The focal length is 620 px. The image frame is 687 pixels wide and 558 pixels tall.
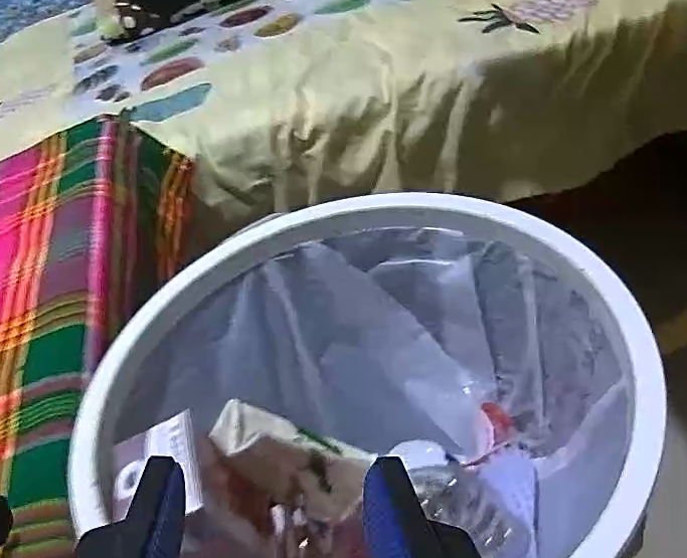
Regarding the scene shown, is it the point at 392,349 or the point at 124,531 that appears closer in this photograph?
the point at 124,531

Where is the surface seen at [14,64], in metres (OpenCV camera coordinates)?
(-0.687, -0.476, 1.138)

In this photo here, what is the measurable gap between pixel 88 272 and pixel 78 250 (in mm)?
24

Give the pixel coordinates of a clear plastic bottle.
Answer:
(468, 507)

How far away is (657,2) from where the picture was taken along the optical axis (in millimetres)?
656

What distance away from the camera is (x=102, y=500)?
21.7cm

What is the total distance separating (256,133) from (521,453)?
1.374ft

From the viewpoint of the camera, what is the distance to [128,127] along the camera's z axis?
52.7 centimetres

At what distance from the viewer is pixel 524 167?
0.689 metres

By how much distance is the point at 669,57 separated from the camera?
2.116 feet

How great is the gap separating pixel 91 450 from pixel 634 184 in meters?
0.954

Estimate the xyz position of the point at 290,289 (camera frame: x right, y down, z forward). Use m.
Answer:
(-0.028, 0.005, 0.324)

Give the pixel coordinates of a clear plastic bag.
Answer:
(382, 321)

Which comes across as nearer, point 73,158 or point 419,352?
point 419,352

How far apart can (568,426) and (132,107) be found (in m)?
0.660

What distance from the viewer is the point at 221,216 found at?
64.7 cm

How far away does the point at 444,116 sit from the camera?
0.637m

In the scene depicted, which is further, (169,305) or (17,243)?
(17,243)

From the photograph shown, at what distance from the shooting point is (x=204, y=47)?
2.816 ft
